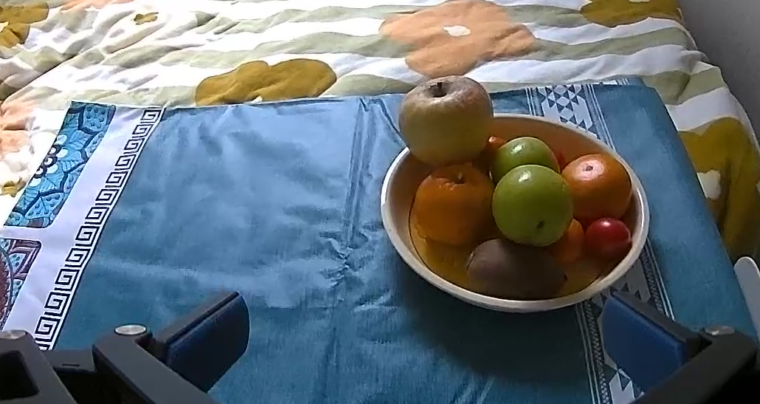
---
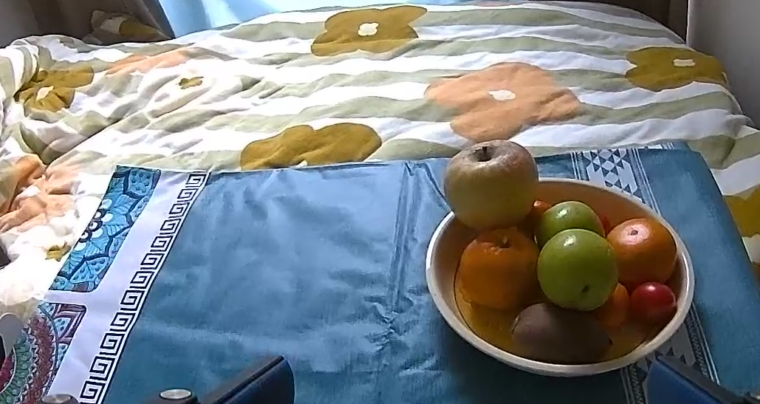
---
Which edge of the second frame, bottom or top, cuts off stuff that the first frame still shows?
Bottom
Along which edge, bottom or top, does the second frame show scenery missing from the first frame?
Top
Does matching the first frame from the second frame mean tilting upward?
No
